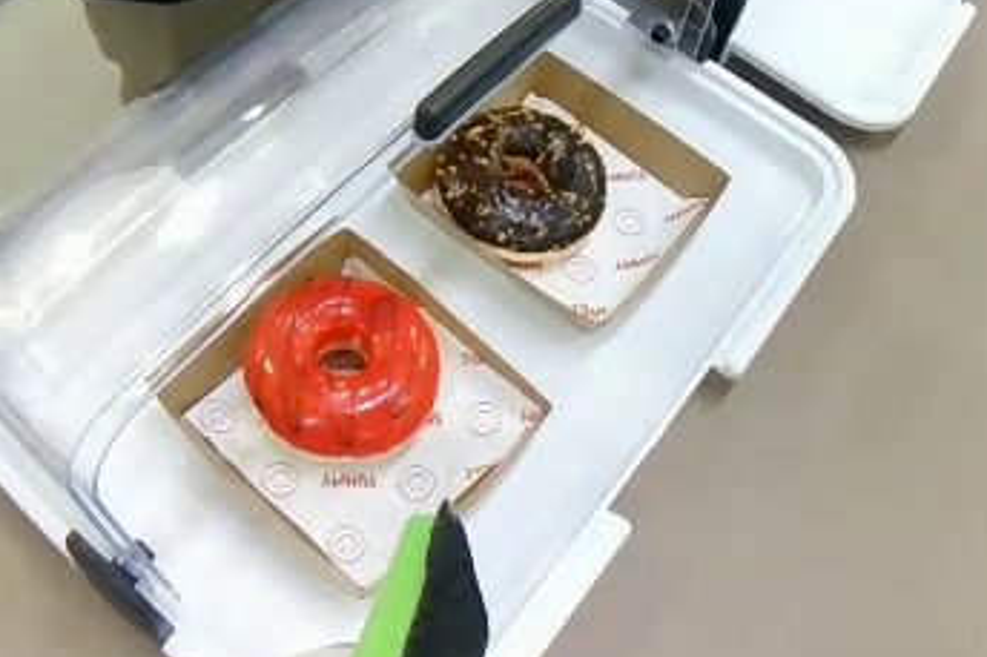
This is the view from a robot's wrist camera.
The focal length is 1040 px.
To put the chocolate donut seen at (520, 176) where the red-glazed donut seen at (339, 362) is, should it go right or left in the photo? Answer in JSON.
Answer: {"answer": "left"}
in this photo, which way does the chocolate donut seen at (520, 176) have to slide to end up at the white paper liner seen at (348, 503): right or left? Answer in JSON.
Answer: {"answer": "left"}
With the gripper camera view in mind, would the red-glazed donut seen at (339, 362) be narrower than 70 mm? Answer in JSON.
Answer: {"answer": false}
